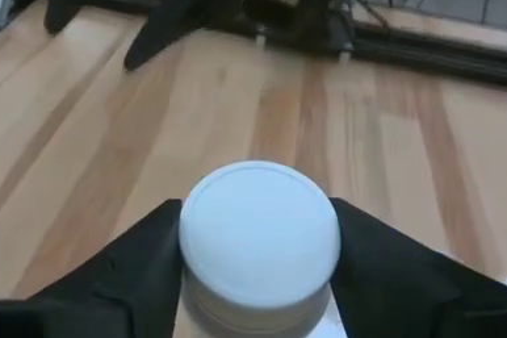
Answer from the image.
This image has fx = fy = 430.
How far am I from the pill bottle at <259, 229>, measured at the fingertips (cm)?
Distance is 1.8cm.
